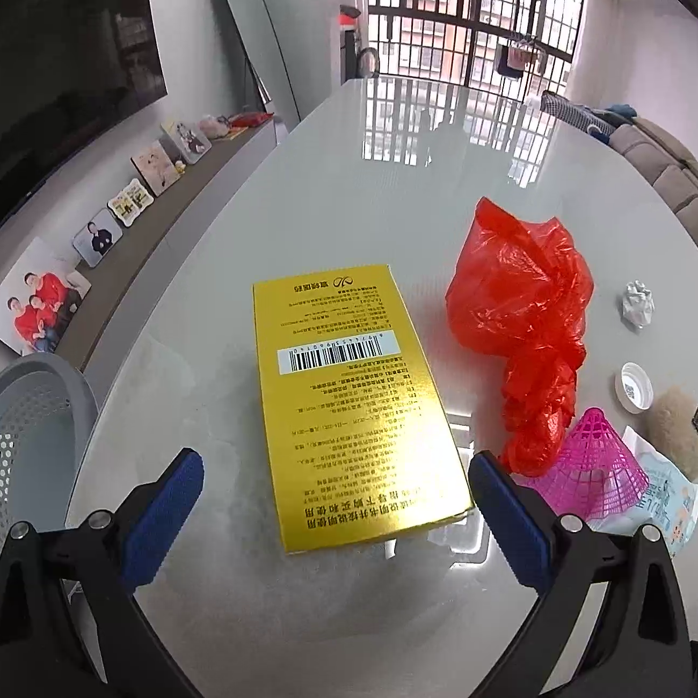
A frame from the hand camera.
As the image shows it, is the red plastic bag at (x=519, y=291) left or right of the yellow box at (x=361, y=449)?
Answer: right
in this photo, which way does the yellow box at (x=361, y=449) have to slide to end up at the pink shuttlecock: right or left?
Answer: right
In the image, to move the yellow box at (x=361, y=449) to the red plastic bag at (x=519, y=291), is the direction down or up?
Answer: up
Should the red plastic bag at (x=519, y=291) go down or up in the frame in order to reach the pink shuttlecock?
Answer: down
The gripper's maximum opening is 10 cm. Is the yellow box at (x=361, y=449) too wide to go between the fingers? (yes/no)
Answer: No
